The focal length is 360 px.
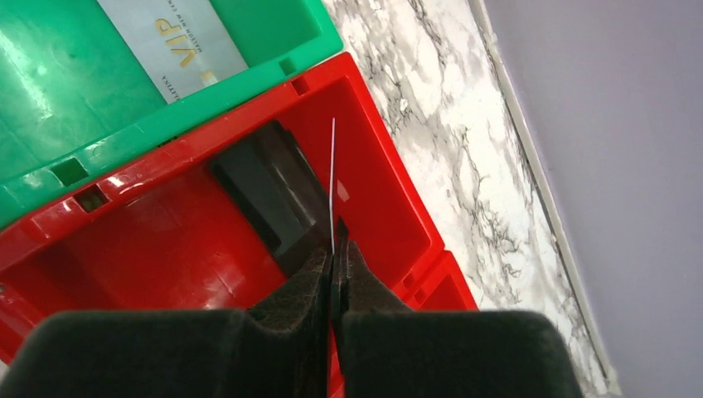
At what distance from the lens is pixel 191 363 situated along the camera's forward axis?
1.21 inches

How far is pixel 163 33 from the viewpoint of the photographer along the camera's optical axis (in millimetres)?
192

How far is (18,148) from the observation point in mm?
157

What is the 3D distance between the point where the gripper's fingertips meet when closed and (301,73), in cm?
7.7

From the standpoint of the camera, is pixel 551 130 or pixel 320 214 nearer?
pixel 320 214

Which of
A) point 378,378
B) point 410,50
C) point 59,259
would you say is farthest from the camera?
point 410,50

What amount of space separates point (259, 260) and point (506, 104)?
0.319 m

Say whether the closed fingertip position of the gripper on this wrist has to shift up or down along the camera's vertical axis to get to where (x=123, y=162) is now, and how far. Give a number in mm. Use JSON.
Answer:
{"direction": "up", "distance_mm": 31}

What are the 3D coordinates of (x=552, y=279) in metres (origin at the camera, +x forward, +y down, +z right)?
(0.434, 0.095, 0.241)

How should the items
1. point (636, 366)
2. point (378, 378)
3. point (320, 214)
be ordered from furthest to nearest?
point (636, 366) > point (320, 214) > point (378, 378)

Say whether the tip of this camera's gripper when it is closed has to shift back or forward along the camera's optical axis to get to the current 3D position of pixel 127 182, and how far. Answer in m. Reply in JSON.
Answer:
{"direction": "back", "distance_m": 0.033}

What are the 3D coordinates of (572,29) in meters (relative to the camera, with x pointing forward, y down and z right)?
(0.342, -0.165, 0.210)

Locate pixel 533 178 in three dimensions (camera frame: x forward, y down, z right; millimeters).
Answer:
(419, -27, 210)

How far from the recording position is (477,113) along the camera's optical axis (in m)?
0.361

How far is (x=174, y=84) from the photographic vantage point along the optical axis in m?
0.195

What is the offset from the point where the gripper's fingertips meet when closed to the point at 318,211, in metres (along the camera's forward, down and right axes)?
(0.093, -0.011, -0.017)

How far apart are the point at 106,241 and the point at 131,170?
8.1 cm

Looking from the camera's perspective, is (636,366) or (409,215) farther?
(636,366)

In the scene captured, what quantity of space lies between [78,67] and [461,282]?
23.0 centimetres

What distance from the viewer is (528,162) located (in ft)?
1.360

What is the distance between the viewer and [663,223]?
37.7 centimetres

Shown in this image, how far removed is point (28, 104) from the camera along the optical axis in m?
0.160

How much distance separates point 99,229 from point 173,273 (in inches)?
1.61

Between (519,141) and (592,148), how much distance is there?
0.075 m

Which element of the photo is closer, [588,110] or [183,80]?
[183,80]

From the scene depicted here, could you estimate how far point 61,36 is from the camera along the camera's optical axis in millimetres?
168
